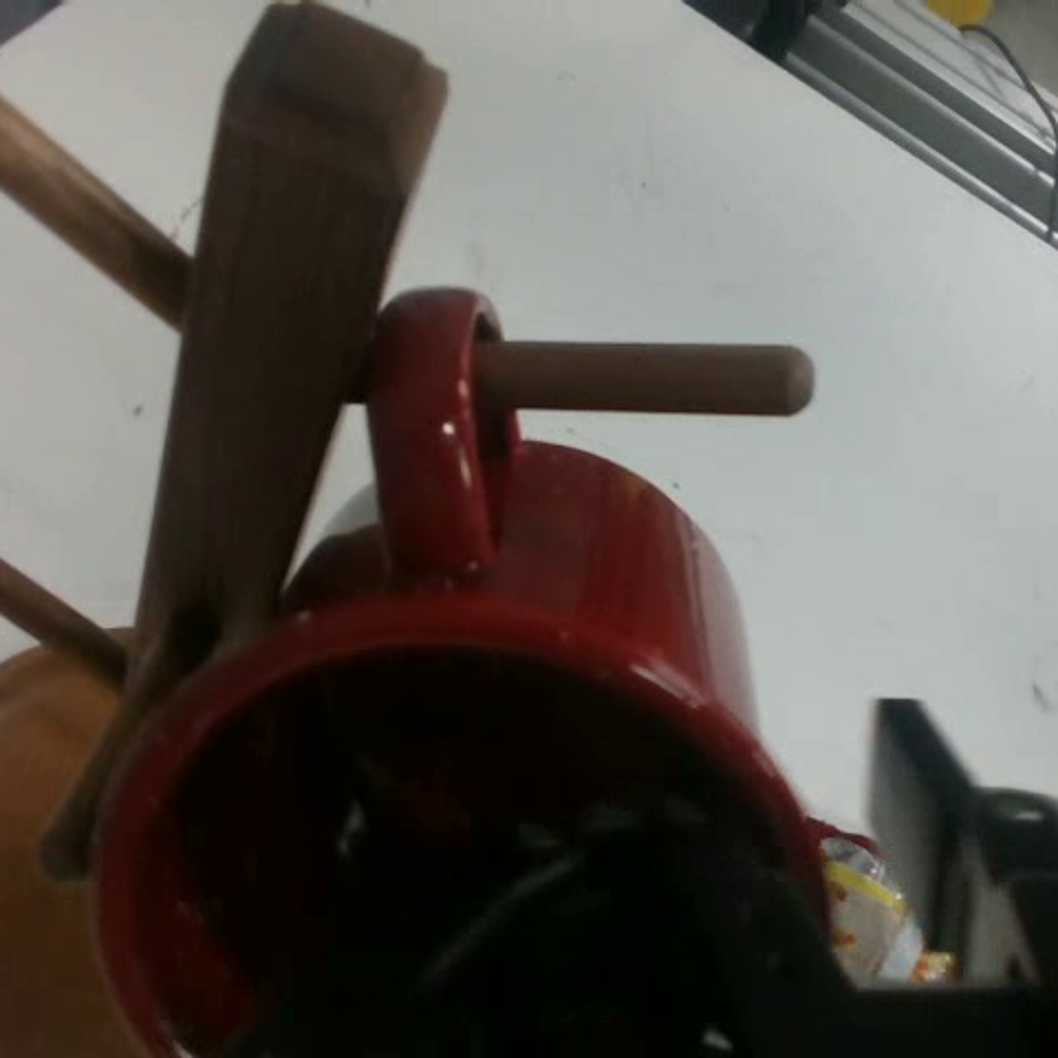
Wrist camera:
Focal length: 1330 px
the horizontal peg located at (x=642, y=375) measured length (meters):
0.043
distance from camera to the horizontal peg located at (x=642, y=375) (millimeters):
174
